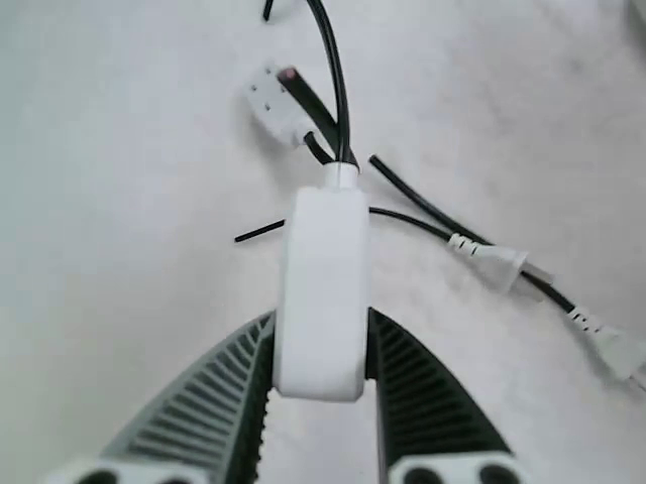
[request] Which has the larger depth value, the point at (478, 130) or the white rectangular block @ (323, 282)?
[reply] I'd go with the point at (478, 130).
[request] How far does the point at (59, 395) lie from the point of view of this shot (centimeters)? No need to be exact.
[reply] About 32 cm.
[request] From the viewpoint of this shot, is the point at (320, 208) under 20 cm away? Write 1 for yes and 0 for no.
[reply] 1
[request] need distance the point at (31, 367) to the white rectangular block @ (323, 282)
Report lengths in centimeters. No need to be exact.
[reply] 31 cm
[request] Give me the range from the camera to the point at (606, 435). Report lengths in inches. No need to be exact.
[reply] Somewhere near 9 in.
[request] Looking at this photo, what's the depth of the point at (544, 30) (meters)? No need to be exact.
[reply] Around 0.23 m.
